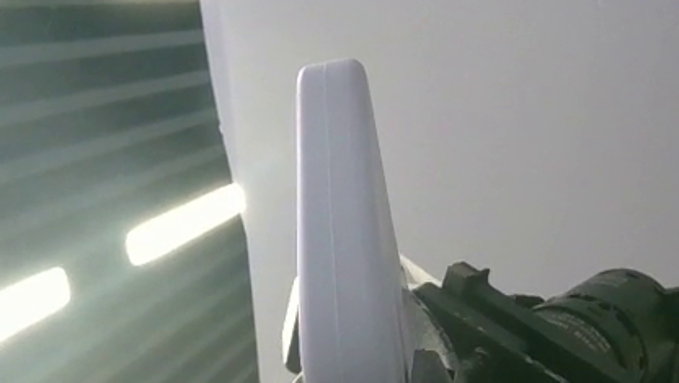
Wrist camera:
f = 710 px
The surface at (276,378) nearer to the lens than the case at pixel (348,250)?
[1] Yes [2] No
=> 2
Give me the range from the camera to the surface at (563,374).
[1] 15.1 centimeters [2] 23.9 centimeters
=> 2
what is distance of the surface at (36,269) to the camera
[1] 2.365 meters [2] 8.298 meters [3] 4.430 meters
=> 1
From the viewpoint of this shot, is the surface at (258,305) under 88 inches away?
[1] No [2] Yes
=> 2
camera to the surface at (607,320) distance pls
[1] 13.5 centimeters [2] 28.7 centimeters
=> 2
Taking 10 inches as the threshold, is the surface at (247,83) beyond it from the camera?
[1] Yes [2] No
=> 1
